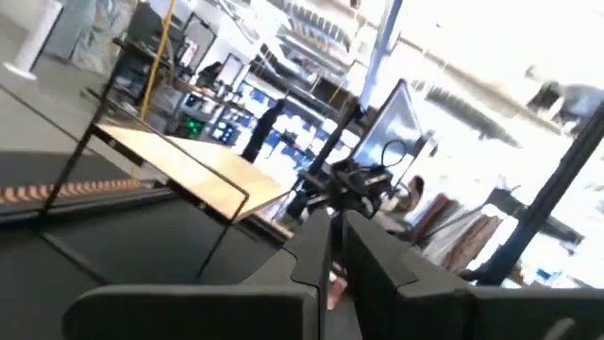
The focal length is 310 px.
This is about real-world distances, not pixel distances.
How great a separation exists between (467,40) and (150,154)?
391.3 centimetres

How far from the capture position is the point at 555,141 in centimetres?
357.5

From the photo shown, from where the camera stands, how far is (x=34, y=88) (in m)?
3.09

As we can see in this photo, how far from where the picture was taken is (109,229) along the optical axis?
1.409ft

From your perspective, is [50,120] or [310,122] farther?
[310,122]

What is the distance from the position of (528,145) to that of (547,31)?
1.48 metres

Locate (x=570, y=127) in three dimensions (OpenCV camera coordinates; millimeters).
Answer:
(2783, -471, 3158)

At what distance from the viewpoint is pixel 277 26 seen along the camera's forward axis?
14.946 ft

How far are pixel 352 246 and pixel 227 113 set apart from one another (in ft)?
15.64

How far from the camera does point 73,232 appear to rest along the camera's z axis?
37.9cm

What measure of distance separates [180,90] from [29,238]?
463.2cm

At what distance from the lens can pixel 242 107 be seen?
4.61 meters

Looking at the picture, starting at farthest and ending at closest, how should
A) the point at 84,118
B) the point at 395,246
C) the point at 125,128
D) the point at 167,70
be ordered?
1. the point at 167,70
2. the point at 84,118
3. the point at 125,128
4. the point at 395,246

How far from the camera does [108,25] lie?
4.15 m

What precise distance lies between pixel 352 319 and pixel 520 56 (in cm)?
362.6

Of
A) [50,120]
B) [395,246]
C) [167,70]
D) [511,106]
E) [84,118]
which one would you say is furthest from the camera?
[167,70]

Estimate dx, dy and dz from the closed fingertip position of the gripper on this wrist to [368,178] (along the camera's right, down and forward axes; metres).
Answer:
(0.118, -0.007, 0.502)

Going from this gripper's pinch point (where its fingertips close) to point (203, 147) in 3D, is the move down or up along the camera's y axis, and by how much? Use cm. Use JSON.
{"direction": "up", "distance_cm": 6.4}

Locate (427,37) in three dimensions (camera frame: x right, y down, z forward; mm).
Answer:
(1503, -1650, 3689)

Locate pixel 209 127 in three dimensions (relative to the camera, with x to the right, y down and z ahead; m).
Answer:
(-1.443, -0.696, 4.616)

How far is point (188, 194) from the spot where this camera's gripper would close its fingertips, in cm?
25.4

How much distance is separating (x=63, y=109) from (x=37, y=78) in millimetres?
706

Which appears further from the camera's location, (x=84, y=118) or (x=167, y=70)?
(x=167, y=70)

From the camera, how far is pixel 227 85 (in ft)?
15.09

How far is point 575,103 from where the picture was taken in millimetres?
3039

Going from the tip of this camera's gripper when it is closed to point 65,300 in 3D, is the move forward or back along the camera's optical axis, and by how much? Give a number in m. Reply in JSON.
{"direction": "forward", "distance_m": 0.182}

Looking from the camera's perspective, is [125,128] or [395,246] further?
[125,128]
